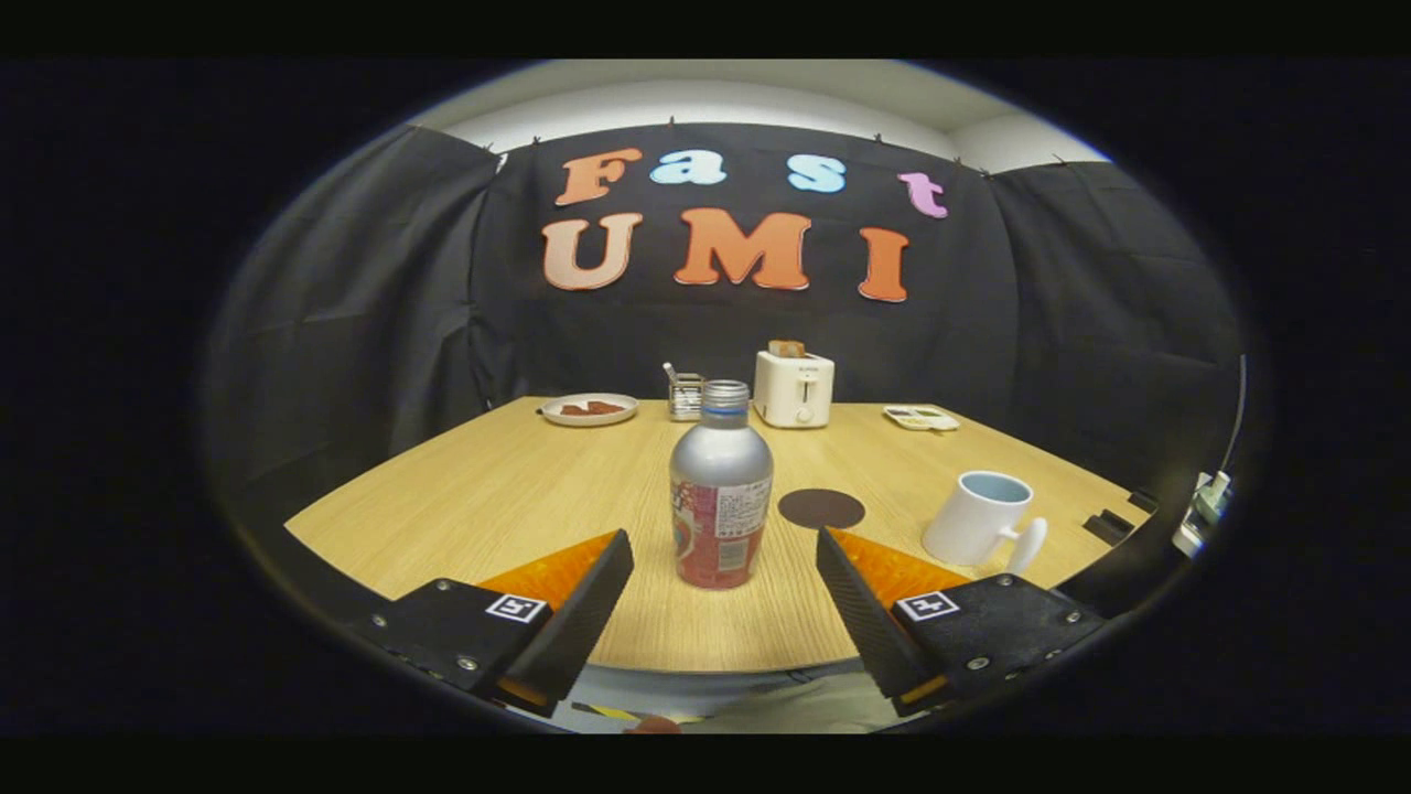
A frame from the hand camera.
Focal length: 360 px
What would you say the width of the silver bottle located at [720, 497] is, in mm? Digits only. 61
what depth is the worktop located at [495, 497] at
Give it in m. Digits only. 0.329
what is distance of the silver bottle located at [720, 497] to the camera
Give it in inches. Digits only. 8.0
